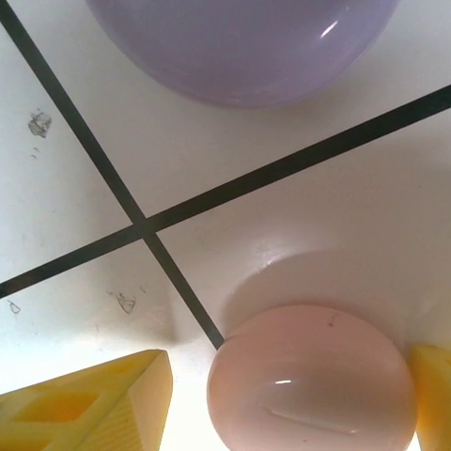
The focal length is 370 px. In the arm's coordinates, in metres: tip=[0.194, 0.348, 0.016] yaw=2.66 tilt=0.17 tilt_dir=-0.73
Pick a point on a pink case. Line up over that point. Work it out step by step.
Pink case: pixel (312, 381)
Going straight down, the gripper lands at: (287, 366)
Error right in the image ≈ 0.007 m
Error up in the image ≈ 0.010 m, after correcting for the viewing angle (in raw pixels, the point is below the landing spot)
Image right, in the arm's axes = (cos(yaw), sin(yaw)) = (cos(2.66), sin(2.66)) = (-0.886, 0.463)
Image up, in the arm's axes = (-sin(yaw), cos(yaw)) = (-0.463, -0.886)
Move = error right × image right + error up × image up = 0.007 × (-0.886, 0.463) + 0.010 × (-0.463, -0.886) = (-0.011, -0.006) m
Goal = tip + move = (0.194, 0.348) + (-0.011, -0.006) = (0.183, 0.342) m
Length of the move = √((-0.011)² + (-0.006)²) = 0.013 m
Lined up before moving (within 0.02 m)? 0.013 < 0.02, so yes
